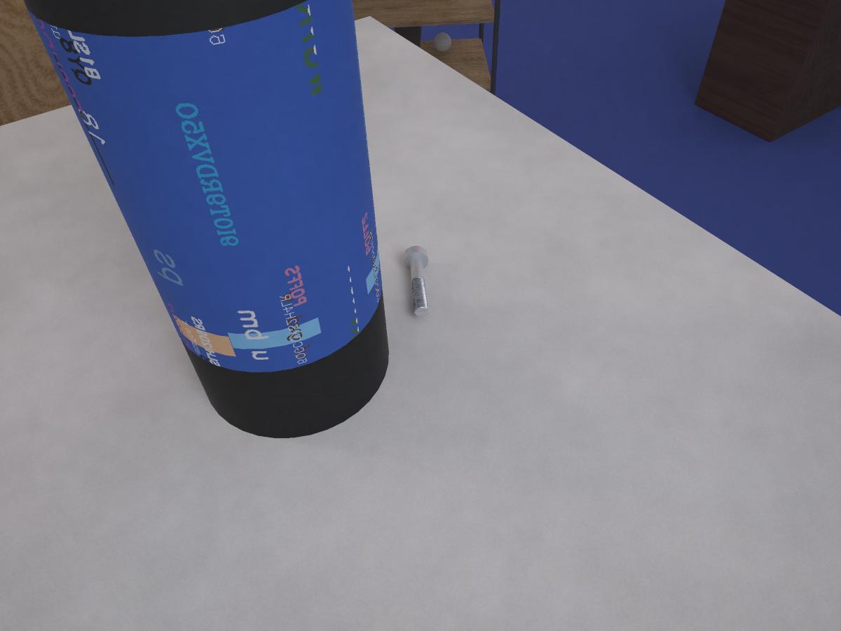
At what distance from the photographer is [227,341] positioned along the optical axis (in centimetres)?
20.0

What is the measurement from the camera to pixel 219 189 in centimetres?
15.8

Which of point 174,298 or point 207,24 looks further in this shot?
point 174,298

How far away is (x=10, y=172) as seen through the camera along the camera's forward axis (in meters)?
0.367

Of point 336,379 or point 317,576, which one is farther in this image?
point 336,379

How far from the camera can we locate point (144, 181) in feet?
0.521

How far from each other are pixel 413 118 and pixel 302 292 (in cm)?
23.5

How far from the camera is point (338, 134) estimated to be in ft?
0.551

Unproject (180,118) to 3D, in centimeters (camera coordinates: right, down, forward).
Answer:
(-5.4, -4.4, 14.3)

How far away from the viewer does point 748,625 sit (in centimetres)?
19.0

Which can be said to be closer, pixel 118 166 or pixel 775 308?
pixel 118 166

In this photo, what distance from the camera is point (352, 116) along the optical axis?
0.172 m

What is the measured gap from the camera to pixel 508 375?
0.841 feet

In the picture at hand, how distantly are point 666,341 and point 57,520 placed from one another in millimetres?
238

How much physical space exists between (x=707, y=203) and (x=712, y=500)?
63.48 inches

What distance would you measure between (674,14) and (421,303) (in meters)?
2.642

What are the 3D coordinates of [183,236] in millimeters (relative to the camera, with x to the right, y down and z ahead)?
(-63, -21, 170)
